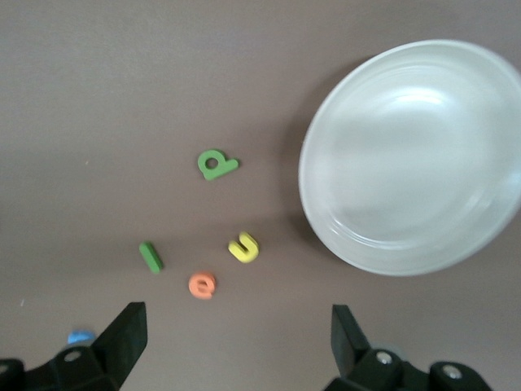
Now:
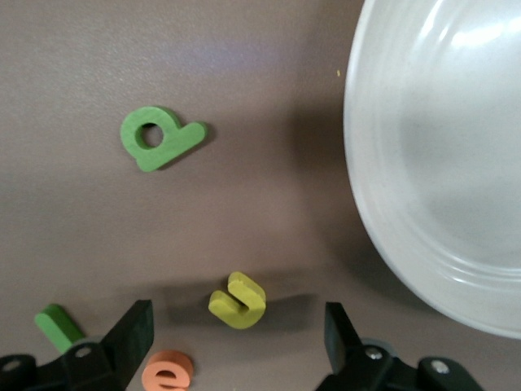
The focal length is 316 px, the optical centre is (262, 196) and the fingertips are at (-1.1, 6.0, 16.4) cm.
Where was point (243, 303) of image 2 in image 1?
[247, 248]
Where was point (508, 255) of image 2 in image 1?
[381, 235]
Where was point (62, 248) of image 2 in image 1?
[158, 212]
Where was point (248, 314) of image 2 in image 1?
[249, 254]
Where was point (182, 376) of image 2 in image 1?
[210, 285]
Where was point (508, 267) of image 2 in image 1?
[380, 241]
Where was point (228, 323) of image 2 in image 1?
[238, 258]
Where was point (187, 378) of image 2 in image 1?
[213, 286]
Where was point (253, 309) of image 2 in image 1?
[252, 252]
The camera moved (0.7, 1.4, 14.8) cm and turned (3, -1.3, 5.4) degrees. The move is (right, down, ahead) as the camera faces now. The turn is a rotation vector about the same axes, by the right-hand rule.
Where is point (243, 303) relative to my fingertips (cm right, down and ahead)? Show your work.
In image 1: (247, 248)
Lens distortion: small
With the camera's turn undone = (247, 248) rotated by (-3, 1.3, -5.4) degrees = (260, 266)
Shift in y = 266 - 303 = -37 px
Pixels from centre = 266 - 196 = 70 px
Depth = (focal length * move down - pixels from centre * move ahead) / shift = (316 * 1.4 - 70 * 14.8) / (-37) = (442.4 - 1036) / (-37) = -593.6 / (-37) = 16.0 cm
Right of the camera = (x - centre x) * depth / focal length = (243 - 262) * 16.0 / 316 = -1.0 cm
Down from the camera = (y - centre y) * depth / focal length = (303 - 196) * 16.0 / 316 = 5.4 cm
Offset = (right, down, depth) - fingertips = (-1.0, 5.4, 16.0) - (-1.1, 6.0, 16.4) = (0.1, -0.6, -0.4) cm
Between the fingers? yes
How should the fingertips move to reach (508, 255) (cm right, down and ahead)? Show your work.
In image 1: (381, 235)
Lens distortion: small
With the camera's turn undone = (381, 235) rotated by (-3, 1.3, -5.4) degrees = (394, 240)
Shift in x = 394 - 508 = -114 px
Pixels from centre = 394 - 262 = 132 px
Depth = (focal length * move right - pixels from centre * move ahead) / shift = (316 * 0.7 - 132 * 14.8) / (-114) = (221.2 - 1953.6) / (-114) = -1732.4 / (-114) = 15.2 cm
Right of the camera ~ 12.0 cm
Down from the camera ~ 2.9 cm
Offset = (right, down, depth) - fingertips = (12.0, 2.9, 15.2) - (-1.1, 6.0, 16.4) = (13.1, -3.1, -1.2) cm
Between the fingers? no
